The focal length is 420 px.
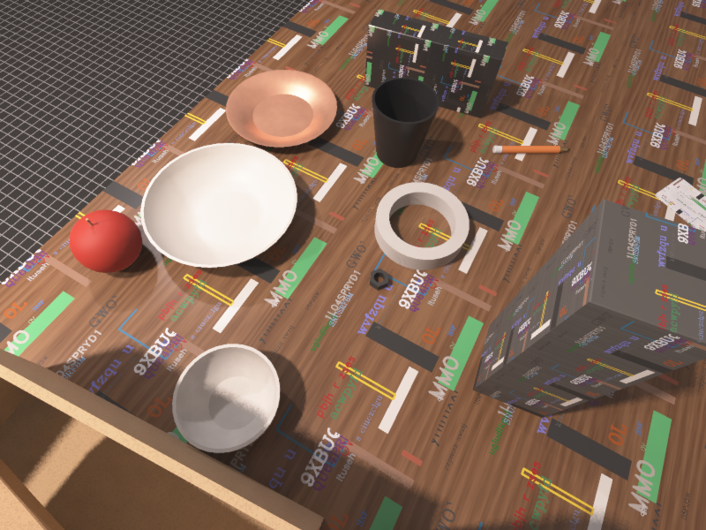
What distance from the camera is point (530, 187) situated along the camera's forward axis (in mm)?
530

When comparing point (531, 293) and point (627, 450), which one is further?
point (627, 450)

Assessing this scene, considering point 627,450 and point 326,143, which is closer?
point 627,450

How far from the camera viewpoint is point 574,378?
300 mm

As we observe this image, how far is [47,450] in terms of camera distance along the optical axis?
1.210 feet

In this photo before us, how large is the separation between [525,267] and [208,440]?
0.370 meters

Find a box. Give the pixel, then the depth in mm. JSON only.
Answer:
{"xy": [600, 314], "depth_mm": 223}

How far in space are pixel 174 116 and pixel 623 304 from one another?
1684 mm

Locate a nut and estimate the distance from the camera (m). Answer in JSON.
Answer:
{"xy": [379, 274], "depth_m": 0.459}

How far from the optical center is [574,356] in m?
0.273

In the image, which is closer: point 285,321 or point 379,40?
point 285,321

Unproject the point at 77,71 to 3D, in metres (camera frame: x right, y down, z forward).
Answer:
(-1.100, -0.769, 1.675)

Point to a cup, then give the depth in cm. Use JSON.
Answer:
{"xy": [402, 107], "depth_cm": 52.4}

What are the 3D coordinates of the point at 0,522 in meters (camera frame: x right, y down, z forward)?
(-0.194, 0.141, 0.231)

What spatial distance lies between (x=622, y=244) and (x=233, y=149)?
0.418 meters

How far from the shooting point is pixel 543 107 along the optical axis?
0.601 metres

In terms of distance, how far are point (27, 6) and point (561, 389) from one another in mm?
2550

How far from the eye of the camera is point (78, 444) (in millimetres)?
372

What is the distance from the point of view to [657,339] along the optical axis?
0.223m

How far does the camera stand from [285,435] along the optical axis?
38.4cm
